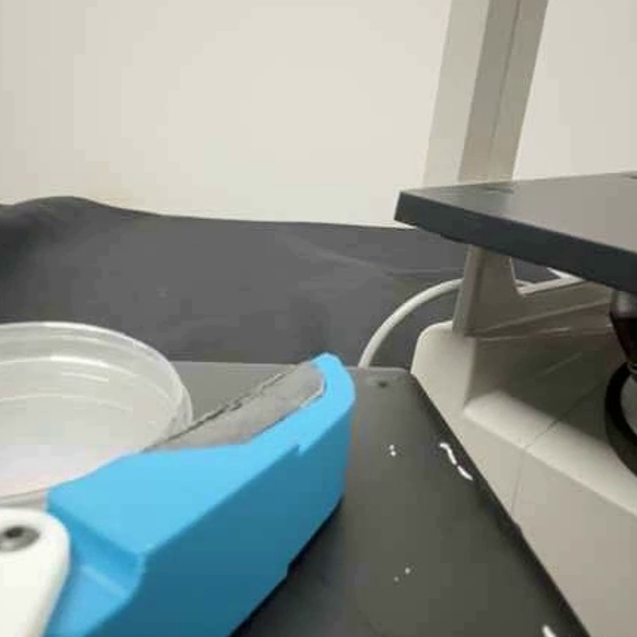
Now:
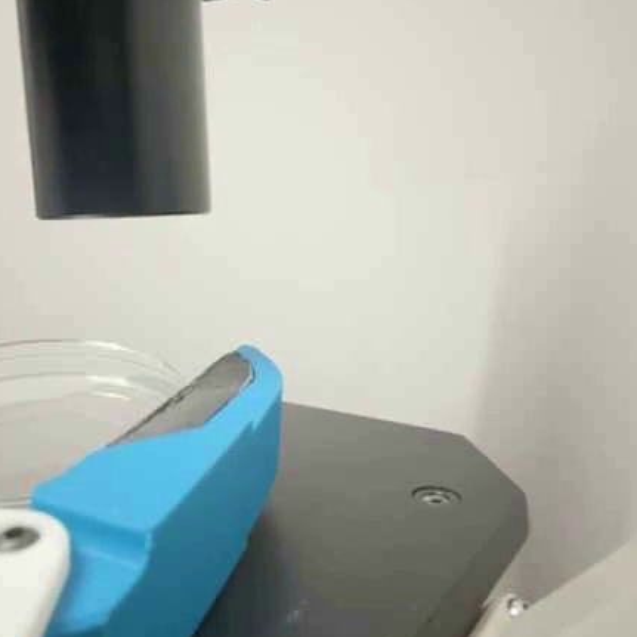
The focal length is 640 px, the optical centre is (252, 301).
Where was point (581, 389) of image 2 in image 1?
out of view
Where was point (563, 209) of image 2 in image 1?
out of view
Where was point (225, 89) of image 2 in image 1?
out of view
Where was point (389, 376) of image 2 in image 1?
out of view
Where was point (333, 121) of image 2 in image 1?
out of view
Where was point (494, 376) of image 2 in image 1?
out of view
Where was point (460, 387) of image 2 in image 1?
out of view
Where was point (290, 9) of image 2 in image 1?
out of view
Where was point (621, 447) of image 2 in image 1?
out of view
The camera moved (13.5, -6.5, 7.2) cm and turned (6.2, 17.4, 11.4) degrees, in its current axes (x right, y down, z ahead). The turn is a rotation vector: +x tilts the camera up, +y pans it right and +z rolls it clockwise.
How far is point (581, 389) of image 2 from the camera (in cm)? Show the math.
Match in image 1: out of view, so can't triangulate
Depth by eye: about 30.8 cm
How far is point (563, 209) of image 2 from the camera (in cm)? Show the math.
Match in image 1: out of view, so can't triangulate
Depth by eye: about 30.4 cm
